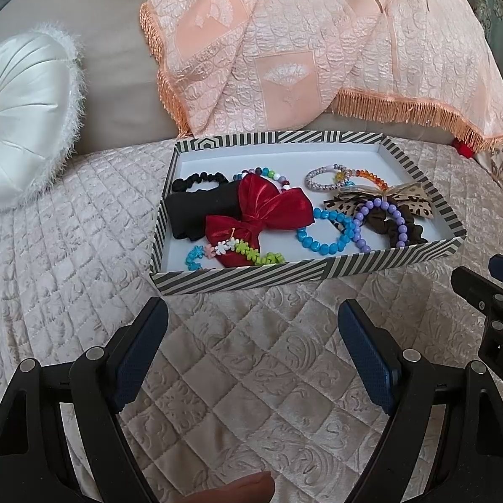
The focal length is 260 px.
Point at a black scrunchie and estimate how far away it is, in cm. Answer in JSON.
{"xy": [187, 208], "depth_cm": 24.5}
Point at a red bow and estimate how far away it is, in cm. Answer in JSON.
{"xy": [266, 208], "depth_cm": 25.2}
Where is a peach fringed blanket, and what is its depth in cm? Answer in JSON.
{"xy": [256, 46], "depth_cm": 34.5}
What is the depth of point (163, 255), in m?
0.236
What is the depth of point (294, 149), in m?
0.369
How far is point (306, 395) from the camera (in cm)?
16.0
